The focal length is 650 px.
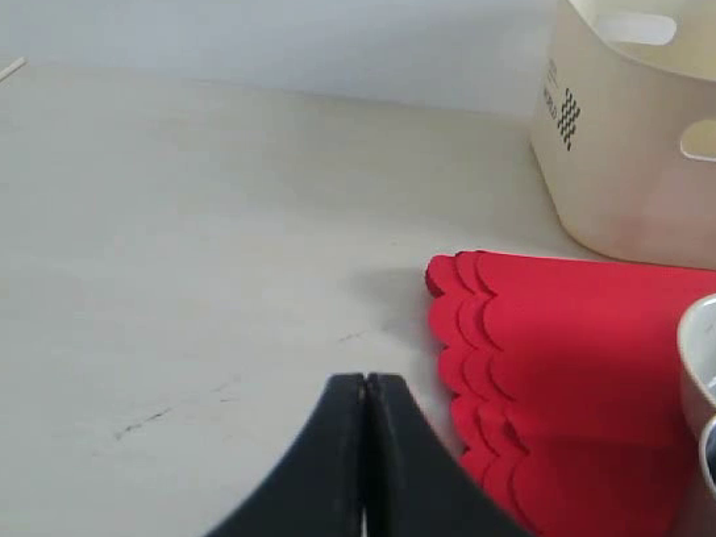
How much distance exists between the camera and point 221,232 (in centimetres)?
45.5

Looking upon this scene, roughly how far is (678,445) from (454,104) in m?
0.427

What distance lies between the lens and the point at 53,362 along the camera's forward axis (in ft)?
1.146

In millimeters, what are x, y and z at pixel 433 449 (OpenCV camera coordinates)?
(10, 25, 89)

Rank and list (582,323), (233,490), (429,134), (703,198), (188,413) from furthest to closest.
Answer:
(429,134)
(703,198)
(582,323)
(188,413)
(233,490)

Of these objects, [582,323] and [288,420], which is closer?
[288,420]

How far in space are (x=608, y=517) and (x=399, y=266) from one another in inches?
8.07

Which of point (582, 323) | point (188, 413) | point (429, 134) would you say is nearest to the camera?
point (188, 413)

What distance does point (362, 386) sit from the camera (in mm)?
110

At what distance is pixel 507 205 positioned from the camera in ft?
1.699

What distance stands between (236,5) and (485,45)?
24.2 centimetres

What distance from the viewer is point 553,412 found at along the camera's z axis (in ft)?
1.089

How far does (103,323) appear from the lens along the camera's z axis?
375 millimetres

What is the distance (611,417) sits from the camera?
1.094ft

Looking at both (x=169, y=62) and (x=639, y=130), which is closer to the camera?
(x=639, y=130)

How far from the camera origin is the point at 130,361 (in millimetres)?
354

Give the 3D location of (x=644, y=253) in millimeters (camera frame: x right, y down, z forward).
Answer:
(202, -11, 457)

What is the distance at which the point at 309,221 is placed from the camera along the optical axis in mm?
477

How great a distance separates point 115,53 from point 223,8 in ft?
0.411

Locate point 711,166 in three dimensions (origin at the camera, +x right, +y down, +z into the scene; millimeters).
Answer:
(221, -64, 405)

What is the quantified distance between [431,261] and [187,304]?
0.503 ft

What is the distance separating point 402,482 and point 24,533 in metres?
0.255

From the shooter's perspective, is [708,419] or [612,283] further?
[612,283]
